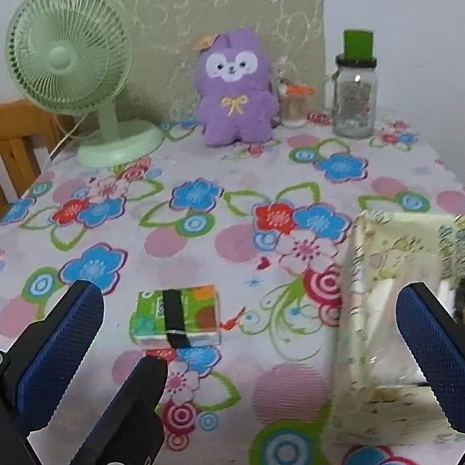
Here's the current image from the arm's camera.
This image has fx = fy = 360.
In terms of the image's left and right, which way does the green desk fan go to reach the purple plush toy? Format: JSON

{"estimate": "right"}

Does the width of the purple plush toy exceed 3 inches? Format: JSON

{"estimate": true}

